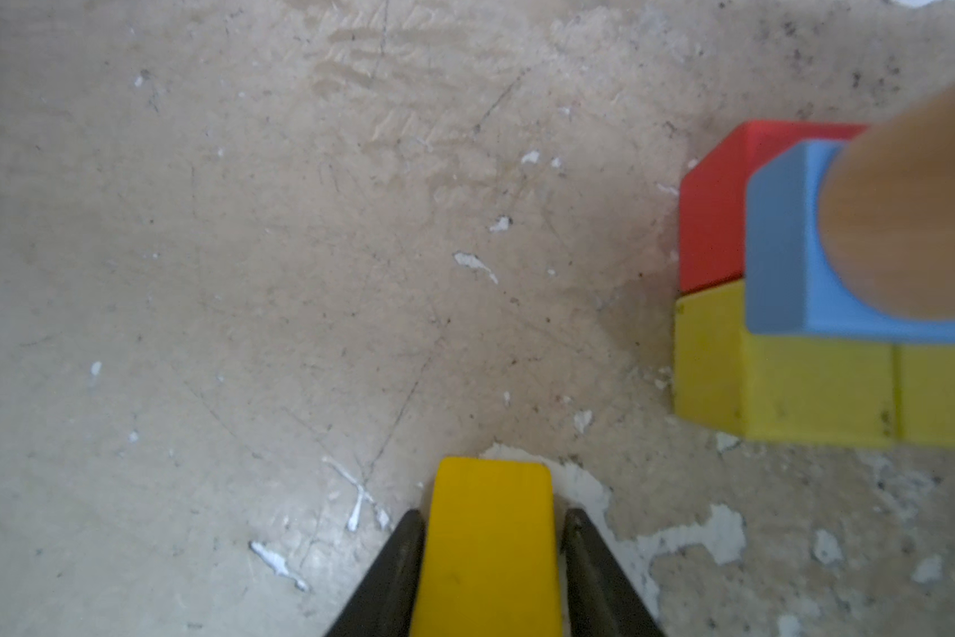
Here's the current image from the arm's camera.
1. What's the move from fingertips to the tan cylinder, per gripper axis?
Right 5.1 centimeters, then up 8.0 centimeters, then back 1.7 centimeters
2. please estimate depth for the yellow block at <486, 608>
7.7 centimeters
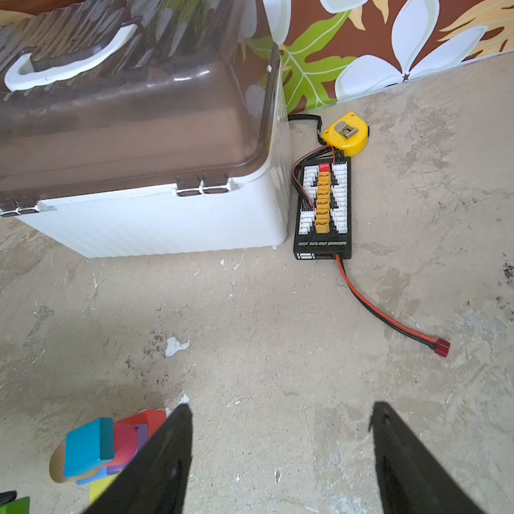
3. What's the move from fingertips to the blue block at <91, 450>, per gripper axis?
Left 14.2 centimeters, then down 13.6 centimeters, then forward 7.3 centimeters
4. please estimate depth for the brown lid
21.4 centimeters
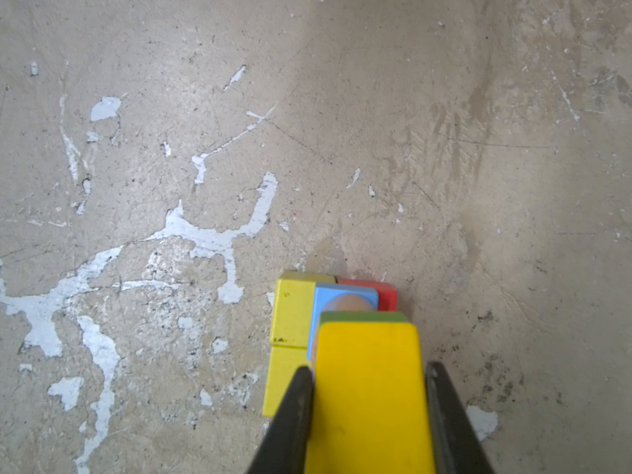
5. What's the move from fingertips to the yellow block at <370, 440>, per gripper axis?
Right 0.3 centimeters, then down 0.1 centimeters, then back 1.3 centimeters
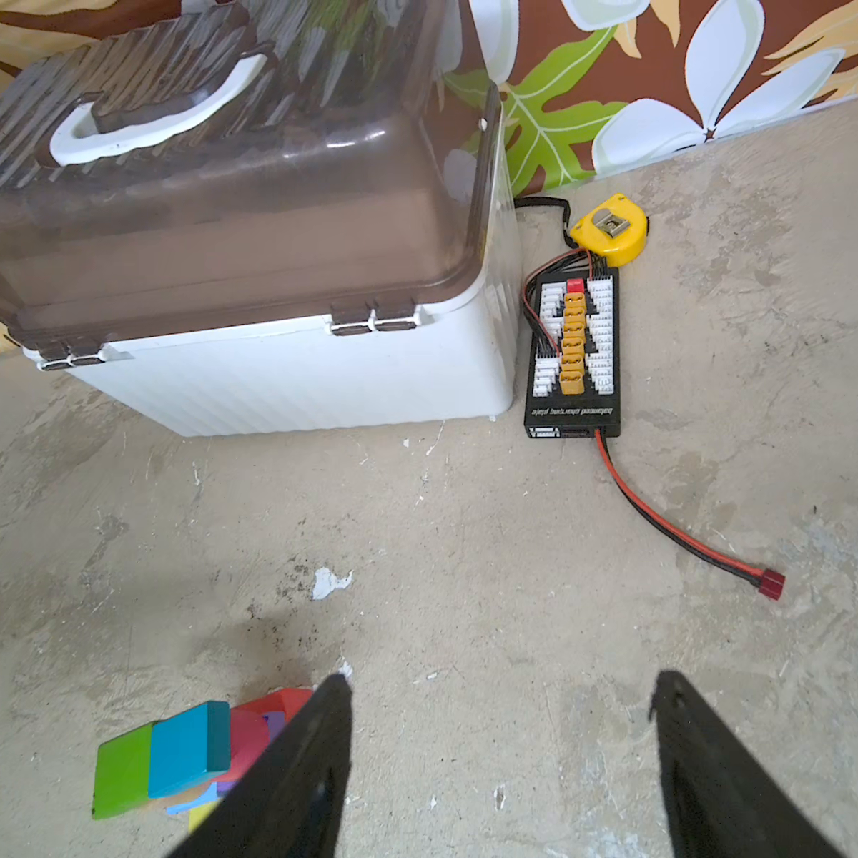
6. What's the move from fingertips to the blue block at <189, 761>, per gripper axis?
Left 14.1 centimeters, then down 14.2 centimeters, then forward 7.3 centimeters
